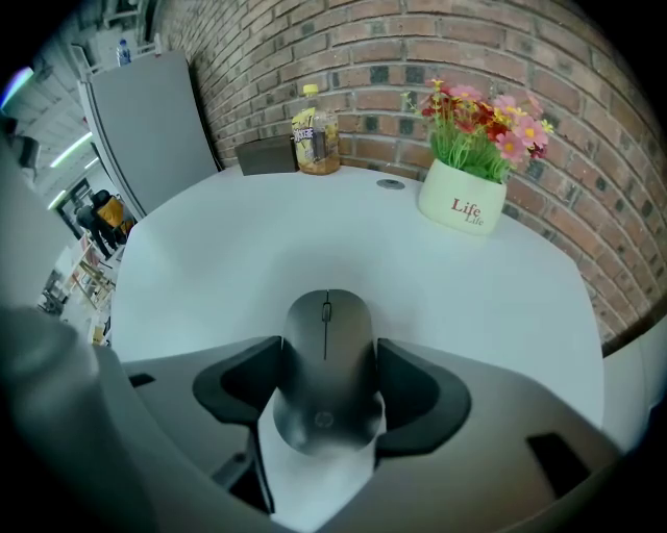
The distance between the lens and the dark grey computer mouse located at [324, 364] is 0.072 m.
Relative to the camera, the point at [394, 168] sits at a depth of 0.352 m.
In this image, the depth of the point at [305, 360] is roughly 0.075 m.
